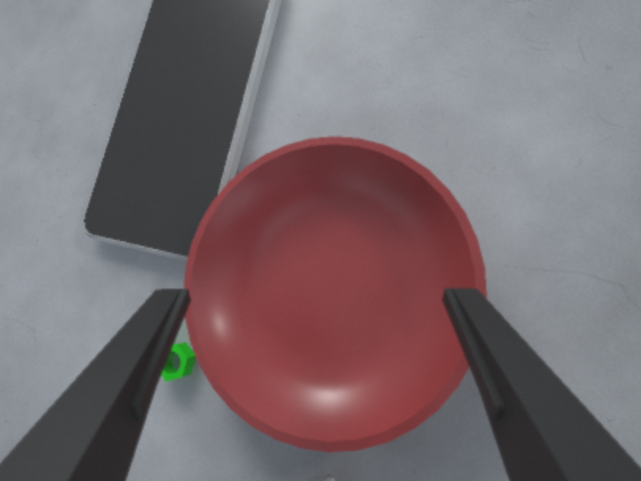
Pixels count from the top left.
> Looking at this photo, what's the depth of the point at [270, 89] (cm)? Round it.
around 17 cm
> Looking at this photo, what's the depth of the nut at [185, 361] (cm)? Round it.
around 15 cm
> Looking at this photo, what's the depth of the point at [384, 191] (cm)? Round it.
around 14 cm
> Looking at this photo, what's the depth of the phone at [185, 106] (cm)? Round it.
around 17 cm
